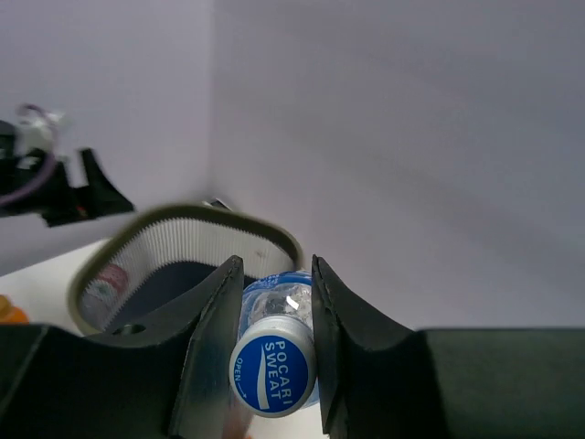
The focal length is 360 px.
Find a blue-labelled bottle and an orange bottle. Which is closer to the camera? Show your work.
Blue-labelled bottle: at (272, 363), depth ≈ 10.8 cm
Orange bottle: at (11, 315), depth ≈ 58.6 cm
Compare the depths: 10.8 < 58.6
Answer: blue-labelled bottle
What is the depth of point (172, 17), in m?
0.774
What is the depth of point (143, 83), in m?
0.804
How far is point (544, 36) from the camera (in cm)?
42.8
